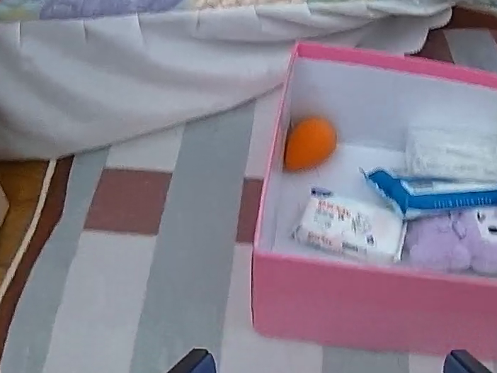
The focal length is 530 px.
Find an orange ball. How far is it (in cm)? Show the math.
Position in the image: (309, 145)
Edges: (310, 117), (310, 169)
Size in the image = 169 - 117 = 52 px
True size ≈ 4.4 cm
Distance = focal length · true size / size in the image = 530 · 4.4 / 52 = 44.8 cm
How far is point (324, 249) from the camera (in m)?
0.414
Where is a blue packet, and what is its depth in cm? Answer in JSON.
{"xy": [419, 196], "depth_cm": 39.5}
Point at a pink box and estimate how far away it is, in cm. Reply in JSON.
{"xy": [313, 296], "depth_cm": 31.5}
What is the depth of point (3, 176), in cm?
42.2
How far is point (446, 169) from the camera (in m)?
0.420
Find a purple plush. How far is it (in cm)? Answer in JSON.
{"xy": [486, 242], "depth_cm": 39.2}
